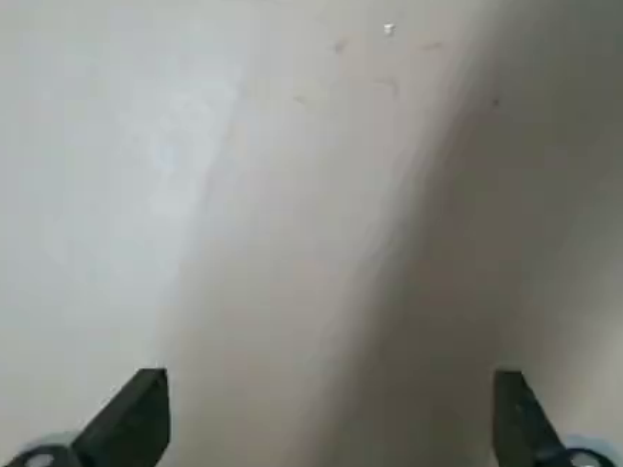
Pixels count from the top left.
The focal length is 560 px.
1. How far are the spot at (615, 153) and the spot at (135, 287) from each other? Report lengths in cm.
About 40.2 cm apart.
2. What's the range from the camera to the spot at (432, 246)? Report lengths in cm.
About 44.0 cm from the camera.
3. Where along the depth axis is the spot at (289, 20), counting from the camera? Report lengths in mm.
It's 404 mm away.
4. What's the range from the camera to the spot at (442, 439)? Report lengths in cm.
About 48.9 cm.
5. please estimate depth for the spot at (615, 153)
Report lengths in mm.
Looks like 400 mm.
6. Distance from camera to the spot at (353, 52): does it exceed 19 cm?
yes
